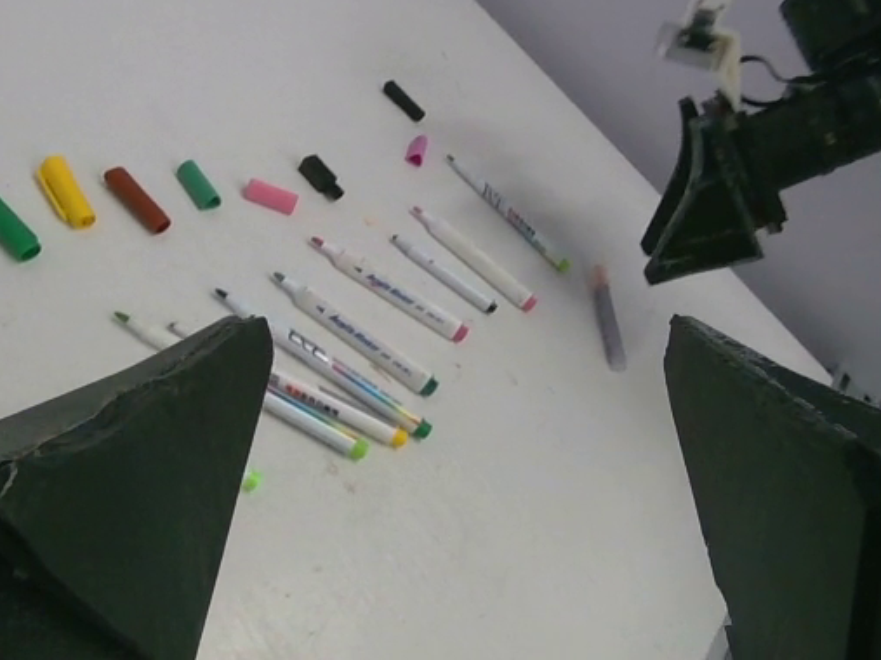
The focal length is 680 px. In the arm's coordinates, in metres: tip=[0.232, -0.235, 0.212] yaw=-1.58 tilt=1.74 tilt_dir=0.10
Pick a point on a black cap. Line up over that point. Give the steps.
Black cap: pixel (313, 169)
Spot straight below the gripper: (197, 634)
Gap right in the image ~ -0.018 m (measured in the arm's xy plane; from this camera angle, the point appears right of the landing spot)
Gap up in the image ~ 0.280 m
Image right, in the arm's axes = (cos(yaw), sin(yaw)) = (cos(-1.58), sin(-1.58)) = (-0.009, -1.000)
Image up, in the arm's axes = (-sin(yaw), cos(yaw)) = (1.000, -0.009)
Move = gap right * image right + gap up * image up = -0.018 * (-0.009, -1.000) + 0.280 * (1.000, -0.009) = (0.280, 0.015) m
Target = tip + move = (0.232, -0.235) + (0.280, 0.015) = (0.512, -0.220) m
Distance to move = sqrt(0.280**2 + 0.015**2) = 0.280 m
Already lined up (within 0.02 m)? 0.280 >= 0.02, so no
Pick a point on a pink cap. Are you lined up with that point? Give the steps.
Pink cap: pixel (259, 191)
Spot straight below the gripper: (197, 634)
Gap right in the image ~ -0.043 m (measured in the arm's xy plane; from this camera angle, the point appears right of the landing spot)
Gap up in the image ~ 0.239 m
Image right, in the arm's axes = (cos(yaw), sin(yaw)) = (cos(-1.58), sin(-1.58)) = (-0.009, -1.000)
Image up, in the arm's axes = (-sin(yaw), cos(yaw)) = (1.000, -0.009)
Move = gap right * image right + gap up * image up = -0.043 * (-0.009, -1.000) + 0.239 * (1.000, -0.009) = (0.239, 0.041) m
Target = tip + move = (0.232, -0.235) + (0.239, 0.041) = (0.471, -0.194) m
Distance to move = sqrt(0.239**2 + 0.041**2) = 0.242 m
Lined up (within 0.02 m)? 0.242 >= 0.02, so no
